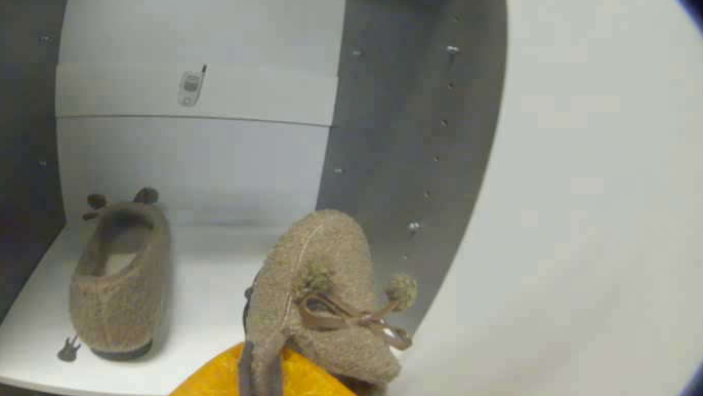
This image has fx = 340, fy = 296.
Input: If I'm looking through this camera, how far away is the white shelf @ <34, 335> in centimeters? Just the number.
Output: 13.9
Input: Estimate the distance from the camera to the white back panel @ <208, 38>. I need it in centimeters. Just the number.
Output: 31.5
Input: If I'm looking through this camera, how far away is the surface at <27, 134> in centimeters? Just the number.
Output: 19.8
